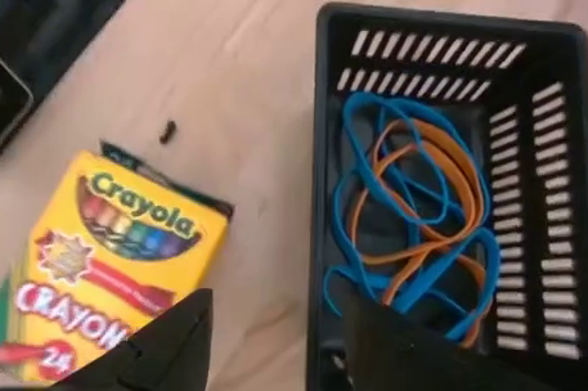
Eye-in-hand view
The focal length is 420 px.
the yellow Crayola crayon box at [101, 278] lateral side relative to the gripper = left
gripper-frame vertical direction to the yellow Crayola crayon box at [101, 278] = down
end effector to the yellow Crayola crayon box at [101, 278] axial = 6.0 cm
